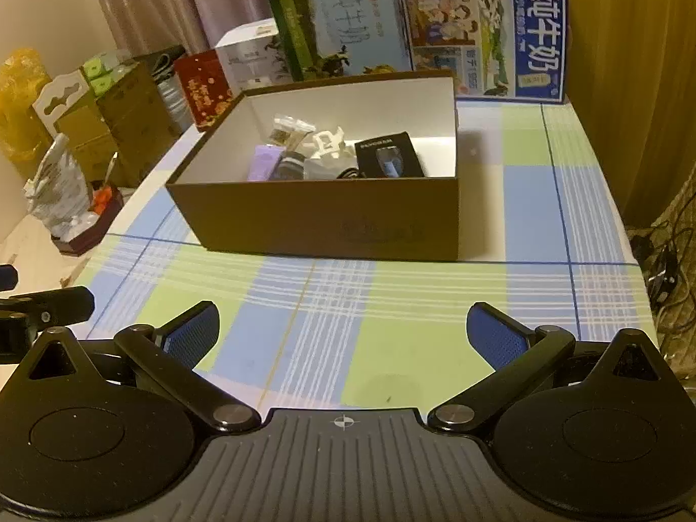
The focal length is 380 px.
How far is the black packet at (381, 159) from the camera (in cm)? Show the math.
Real span ≈ 7.7 cm
Opposite edges: (358, 165), (415, 153)
Span in the image = √((415 - 358)² + (165 - 153)²) = 58 px
Distance = focal length · real span / span in the image = 380 · 7.7 / 58 = 50.4 cm
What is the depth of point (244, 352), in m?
0.373
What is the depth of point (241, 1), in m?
1.434
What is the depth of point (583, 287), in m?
0.337
